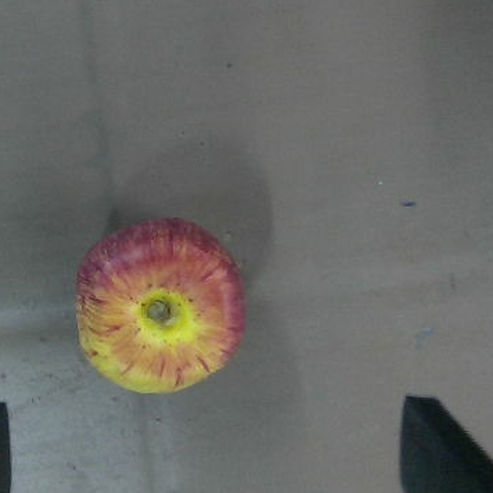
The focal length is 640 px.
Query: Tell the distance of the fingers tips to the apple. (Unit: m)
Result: 0.081
